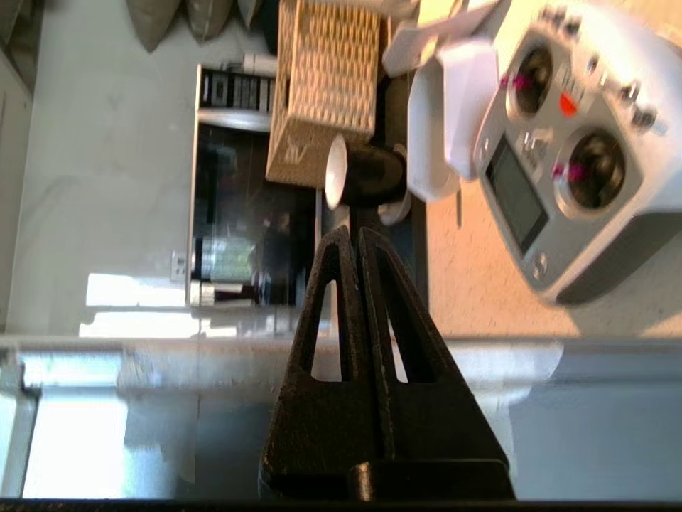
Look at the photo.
Seen from the camera, of pixel 167,308 and pixel 609,41 the further one is pixel 167,308.
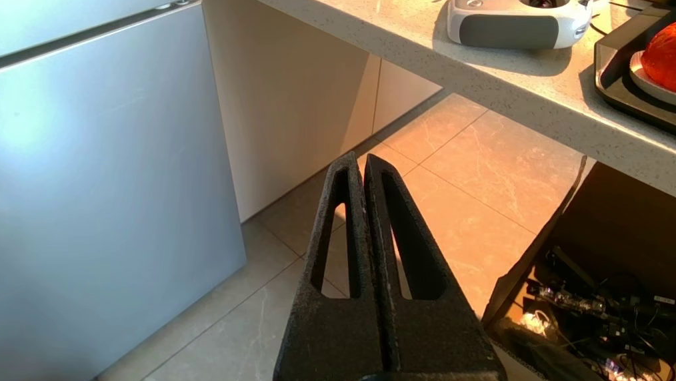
Seen from the camera, of pixel 43,305 and pixel 295,47 the further one is pixel 295,47.
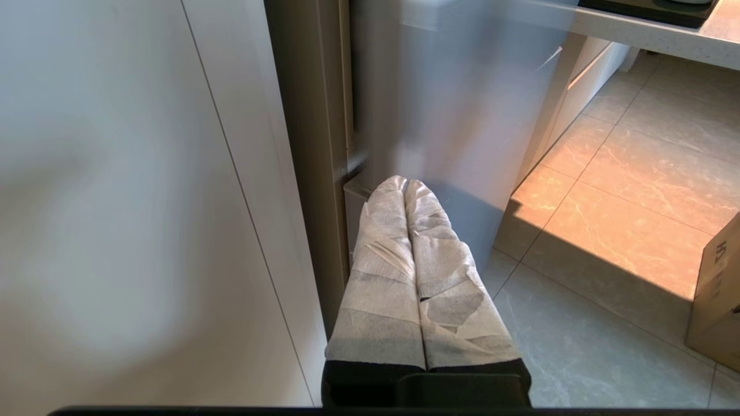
Seen from the camera, of pixel 387,19 and pixel 614,169 the further one is pixel 614,169.
